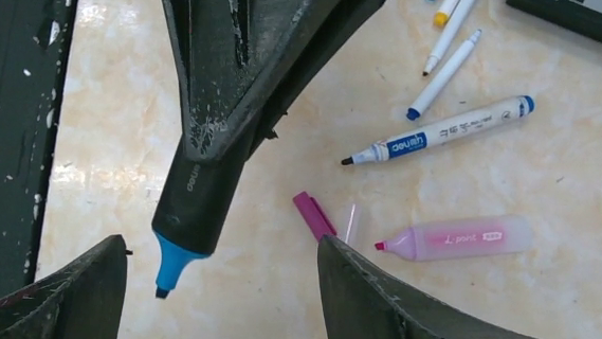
How far is the blue cap seen at (177, 256) from the end of the gripper fingers? No need to be exact. 2 cm
Find the distance between the lilac cap seen at (305, 201) and the camera. No need to be exact. 31 cm
How big is the sideways gap from the hand to the lilac cap seen at (305, 201), and which way? No need to be exact. right by 5 cm
